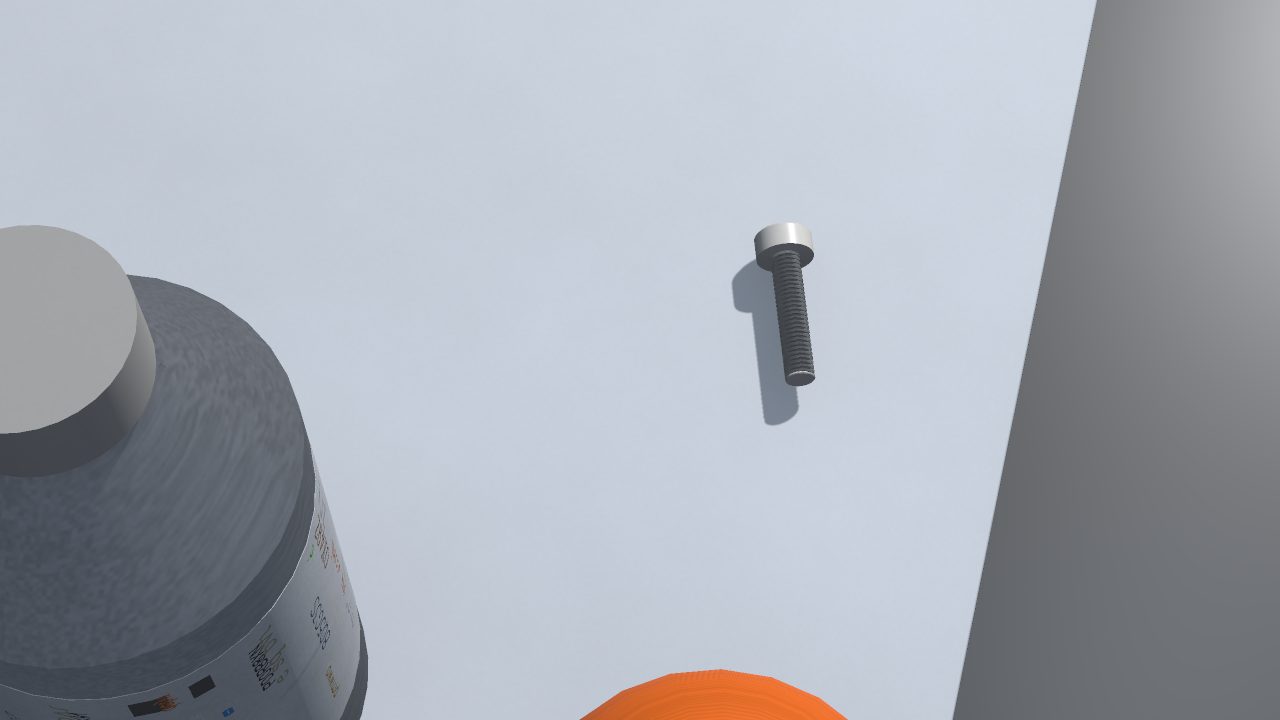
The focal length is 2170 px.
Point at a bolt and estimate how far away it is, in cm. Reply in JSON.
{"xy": [785, 266], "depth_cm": 42.3}
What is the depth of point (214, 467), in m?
0.29
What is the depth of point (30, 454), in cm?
27.3
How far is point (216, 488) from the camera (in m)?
0.30
